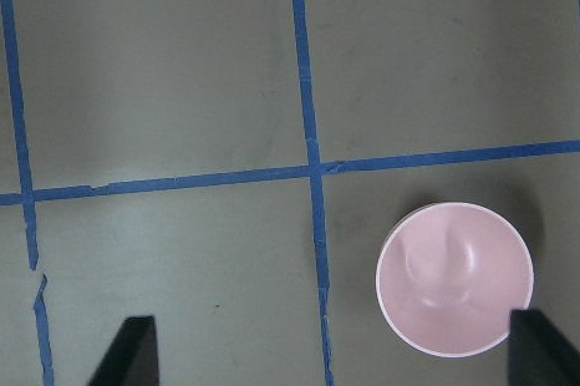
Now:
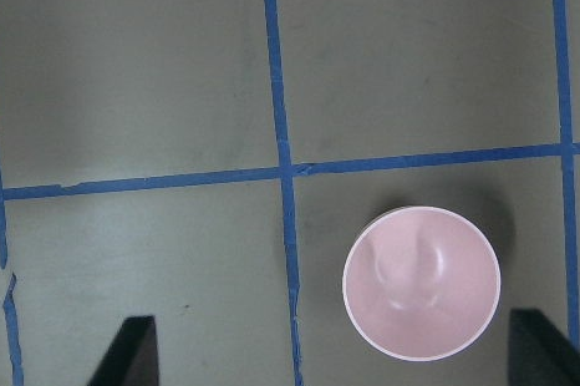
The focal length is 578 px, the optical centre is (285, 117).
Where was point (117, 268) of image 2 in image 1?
[147, 268]
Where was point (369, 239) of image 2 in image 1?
[399, 237]
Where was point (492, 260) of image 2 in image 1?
[524, 256]
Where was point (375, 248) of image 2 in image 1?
[405, 245]
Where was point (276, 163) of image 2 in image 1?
[306, 162]
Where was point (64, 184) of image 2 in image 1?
[94, 185]
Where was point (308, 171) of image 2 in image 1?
[337, 169]
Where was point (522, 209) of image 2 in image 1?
[550, 205]
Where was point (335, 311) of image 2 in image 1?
[366, 309]
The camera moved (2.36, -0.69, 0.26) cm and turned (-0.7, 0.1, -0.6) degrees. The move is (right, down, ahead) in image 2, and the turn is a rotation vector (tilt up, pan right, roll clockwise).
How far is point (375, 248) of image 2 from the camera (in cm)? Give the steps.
Same point in image 1: (405, 245)
Lens distortion: small
With the camera's turn undone = (405, 245) rotated by (0.7, -0.1, 0.6) degrees = (402, 239)
Shift in x = 402 - 375 = 27 px
Pixels from centre = 402 - 285 = 117 px
Depth = (focal length * move right - pixels from centre * move ahead) / shift = (578 * 2.36 - 117 * 0.26) / 27 = (1364.08 - 30.42) / 27 = 1333.66 / 27 = 49.4 cm
